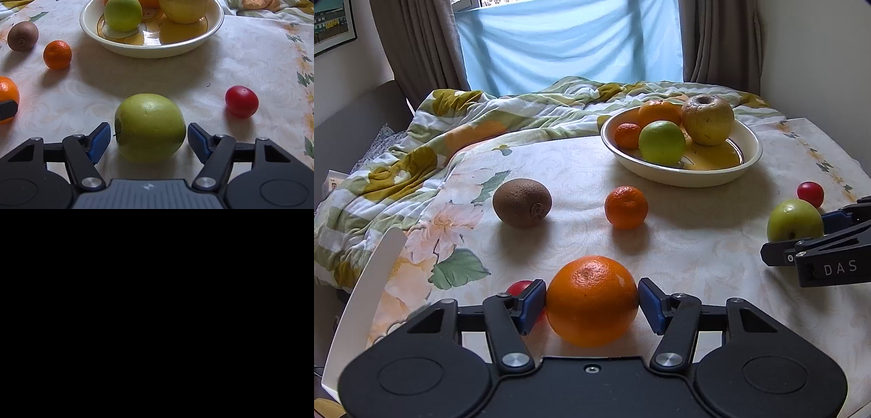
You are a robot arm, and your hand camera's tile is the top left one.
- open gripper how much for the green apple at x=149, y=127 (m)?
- 0.045 meters or so.
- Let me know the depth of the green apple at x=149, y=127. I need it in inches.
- It's roughly 4.3 inches from the lens.
